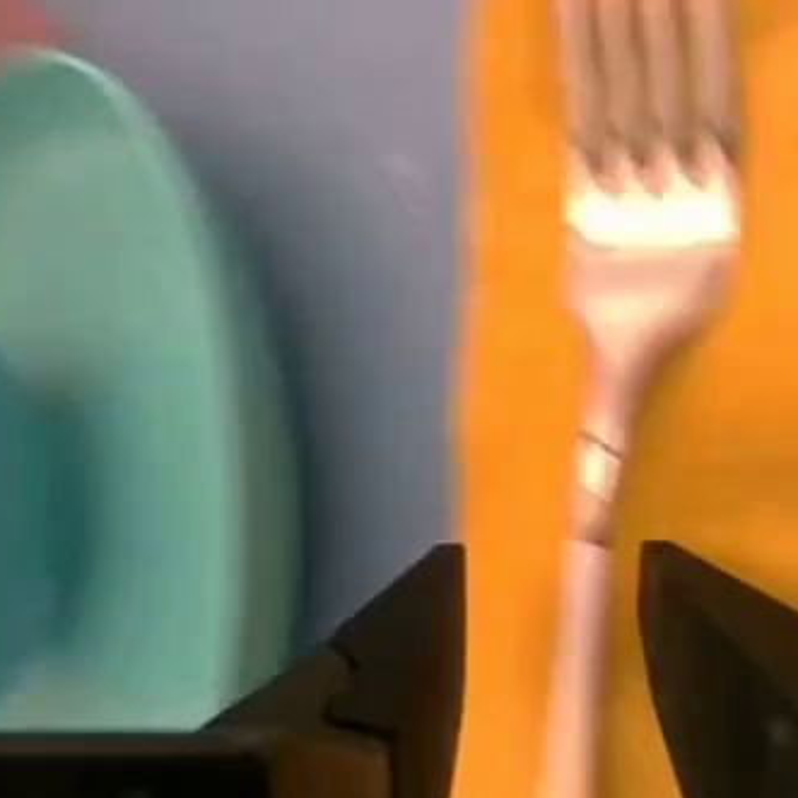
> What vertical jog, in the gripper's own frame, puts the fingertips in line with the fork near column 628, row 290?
3.5 centimetres up
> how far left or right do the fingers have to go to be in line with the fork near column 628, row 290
1.3 centimetres to the right
